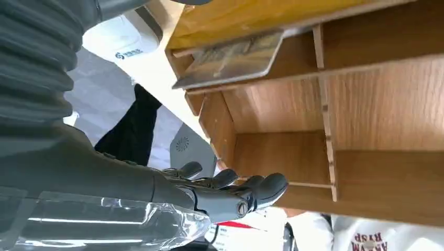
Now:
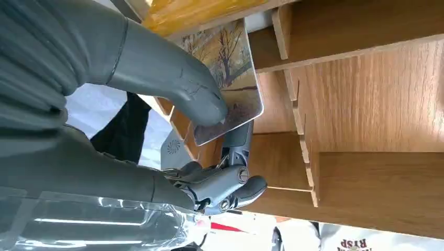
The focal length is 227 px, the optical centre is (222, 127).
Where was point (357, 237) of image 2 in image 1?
[372, 231]
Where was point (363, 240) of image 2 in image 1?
[378, 234]
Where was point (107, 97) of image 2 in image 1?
[116, 97]
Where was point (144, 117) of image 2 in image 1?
[152, 117]
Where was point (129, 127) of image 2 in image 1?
[137, 126]
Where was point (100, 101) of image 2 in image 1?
[109, 101]
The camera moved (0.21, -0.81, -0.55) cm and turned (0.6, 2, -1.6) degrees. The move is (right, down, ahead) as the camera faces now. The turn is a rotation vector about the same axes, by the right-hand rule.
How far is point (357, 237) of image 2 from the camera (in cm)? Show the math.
Same point in image 1: (372, 231)
Lens distortion: small
Corrected for the turn = (372, 231) rotated by (-0.6, -2, 1.6) degrees = (359, 236)
Shift in x = 359 - 357 = 2 px, too small to triangulate
Depth ≈ 68.4 cm
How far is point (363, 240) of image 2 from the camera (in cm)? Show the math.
Same point in image 1: (378, 234)
Lens distortion: small
Corrected for the turn = (378, 234) rotated by (-0.6, -2, 1.6) degrees = (364, 239)
Shift in x = 364 - 363 = 1 px, too small to triangulate
Depth ≈ 67.3 cm
